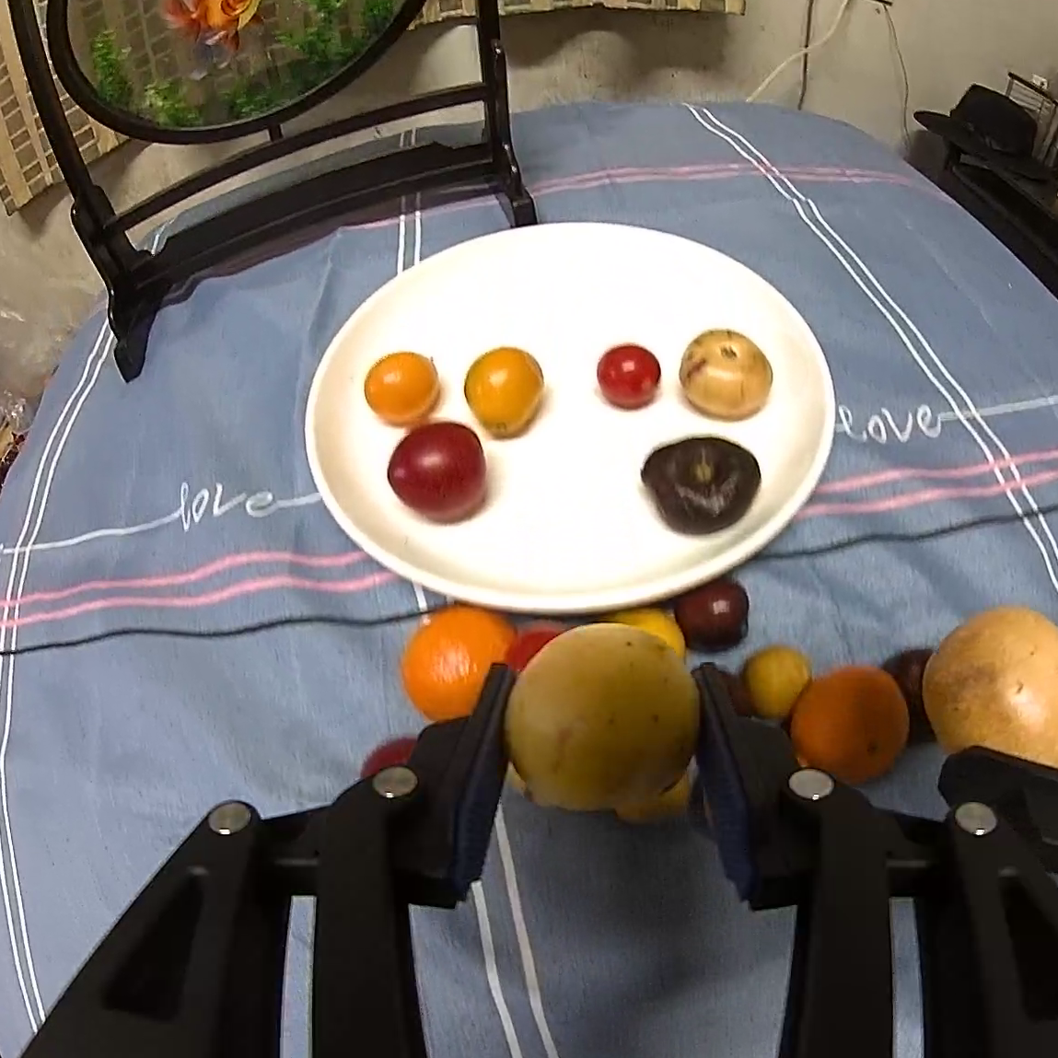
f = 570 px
What's the yellow fruit's width? A rough figure will do.
Answer:
approx. 4 cm
Work out whether the white plate or the yellow fruit is the more distant one.
Answer:
the white plate
